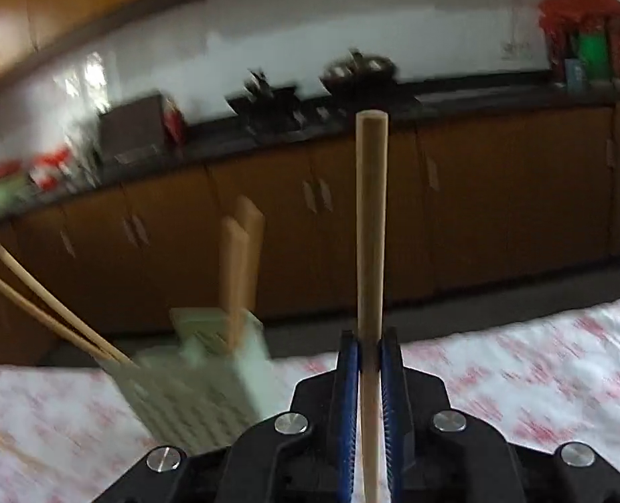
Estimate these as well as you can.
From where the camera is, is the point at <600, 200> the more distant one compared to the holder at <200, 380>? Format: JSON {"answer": true}
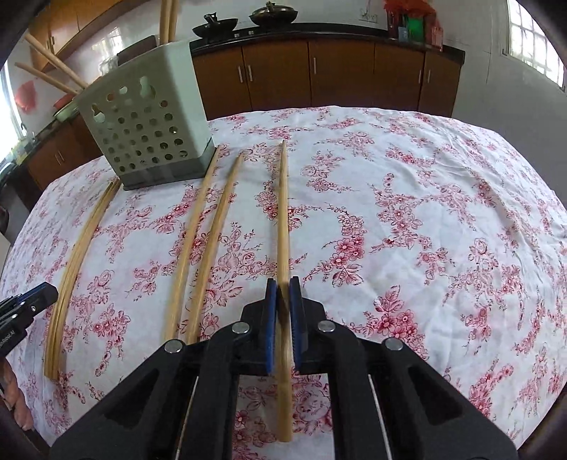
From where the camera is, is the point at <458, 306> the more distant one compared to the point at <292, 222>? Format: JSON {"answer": false}
